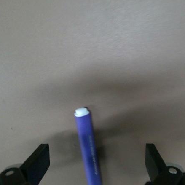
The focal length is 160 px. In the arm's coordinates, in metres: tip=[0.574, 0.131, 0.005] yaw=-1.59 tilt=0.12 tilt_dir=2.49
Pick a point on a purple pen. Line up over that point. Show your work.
Purple pen: at (87, 147)
Going straight down, the gripper lands at: (99, 141)
Offset right in the image ~ -0.010 m
Offset up in the image ~ -0.001 m
Image right, in the arm's axes = (cos(yaw), sin(yaw)) = (cos(-1.59), sin(-1.59)) = (-0.019, -1.000)
Image up, in the arm's axes = (-sin(yaw), cos(yaw)) = (1.000, -0.019)
Move = offset right * image right + offset up * image up = -0.010 * (-0.019, -1.000) + (-0.001) * (1.000, -0.019) = (-0.001, 0.010) m
Goal = tip + move = (0.574, 0.131) + (-0.001, 0.010) = (0.573, 0.141) m
Distance to move = sqrt((-0.001)**2 + 0.010**2) = 0.010 m
Already lined up (within 0.02 m)? 0.010 < 0.02, so yes
